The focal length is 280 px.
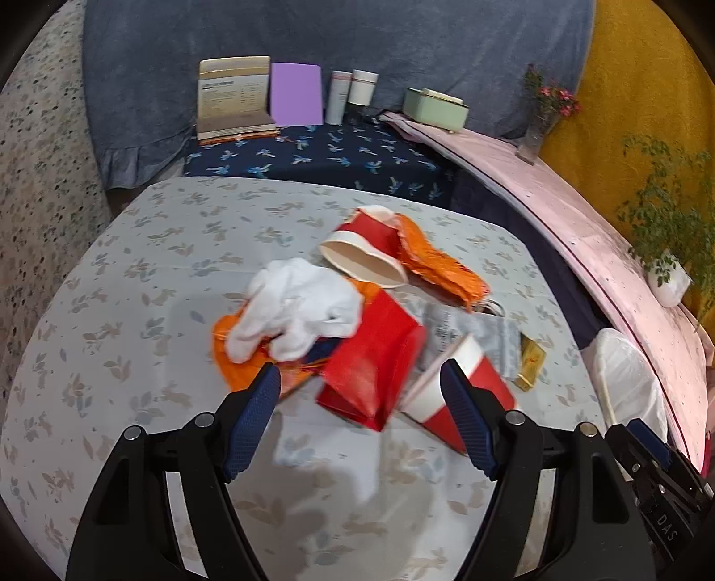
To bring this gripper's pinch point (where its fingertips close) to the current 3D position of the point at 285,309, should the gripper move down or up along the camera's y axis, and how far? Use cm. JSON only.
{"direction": "up", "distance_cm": 2.2}

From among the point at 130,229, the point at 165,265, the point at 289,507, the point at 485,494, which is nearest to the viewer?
the point at 289,507

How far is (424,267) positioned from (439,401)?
0.427ft

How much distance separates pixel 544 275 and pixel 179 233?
747 millimetres

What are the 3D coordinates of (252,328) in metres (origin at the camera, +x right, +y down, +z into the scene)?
(-0.072, 0.026, 0.175)

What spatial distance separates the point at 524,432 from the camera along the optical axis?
6.1 centimetres

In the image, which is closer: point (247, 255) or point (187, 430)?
point (187, 430)

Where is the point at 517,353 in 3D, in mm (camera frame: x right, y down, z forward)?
(145, 58, 218)

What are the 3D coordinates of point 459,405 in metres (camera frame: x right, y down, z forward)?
(0.037, 0.042, 0.089)

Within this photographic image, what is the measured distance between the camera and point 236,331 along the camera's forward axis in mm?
169

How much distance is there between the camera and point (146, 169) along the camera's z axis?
55.2 centimetres

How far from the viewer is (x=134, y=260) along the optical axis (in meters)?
0.236

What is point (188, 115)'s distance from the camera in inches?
21.48

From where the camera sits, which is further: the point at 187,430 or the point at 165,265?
the point at 165,265

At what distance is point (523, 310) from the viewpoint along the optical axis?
0.974 ft

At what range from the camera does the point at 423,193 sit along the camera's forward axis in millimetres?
730

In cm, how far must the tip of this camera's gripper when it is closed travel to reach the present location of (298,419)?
8.2

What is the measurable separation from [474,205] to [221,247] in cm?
70.8

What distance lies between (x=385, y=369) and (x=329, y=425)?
0.058m

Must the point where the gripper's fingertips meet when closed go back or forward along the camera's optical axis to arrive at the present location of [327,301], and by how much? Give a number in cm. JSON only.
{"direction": "forward", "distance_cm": 6.4}

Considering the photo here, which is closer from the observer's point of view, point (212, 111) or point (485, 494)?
point (485, 494)

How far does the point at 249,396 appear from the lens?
0.279 ft

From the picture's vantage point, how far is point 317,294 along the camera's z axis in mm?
198

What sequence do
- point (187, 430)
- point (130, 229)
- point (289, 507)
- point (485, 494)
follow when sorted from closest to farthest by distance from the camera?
point (187, 430) < point (289, 507) < point (485, 494) < point (130, 229)

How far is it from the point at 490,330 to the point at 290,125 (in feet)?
2.471

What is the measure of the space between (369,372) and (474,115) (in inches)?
45.69

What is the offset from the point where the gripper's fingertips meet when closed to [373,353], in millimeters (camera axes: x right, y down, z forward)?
(10, 6, 45)
